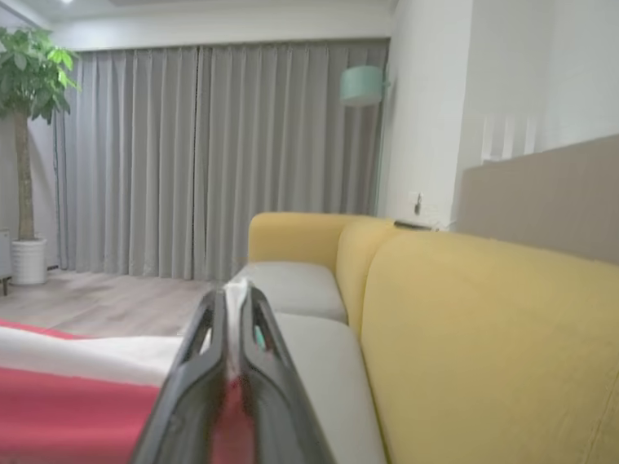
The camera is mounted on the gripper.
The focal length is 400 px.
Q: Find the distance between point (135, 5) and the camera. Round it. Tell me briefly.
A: Roughly 11 ft.
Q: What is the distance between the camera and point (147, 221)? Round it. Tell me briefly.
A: Maybe 12 ft.
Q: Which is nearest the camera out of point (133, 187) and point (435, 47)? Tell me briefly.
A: point (435, 47)
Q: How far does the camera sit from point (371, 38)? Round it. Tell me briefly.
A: Estimated at 11 ft.
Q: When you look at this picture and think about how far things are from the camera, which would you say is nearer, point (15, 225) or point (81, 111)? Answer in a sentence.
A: Point (15, 225) is in front.
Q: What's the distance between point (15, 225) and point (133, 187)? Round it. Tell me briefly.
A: Estimated: 3 ft.
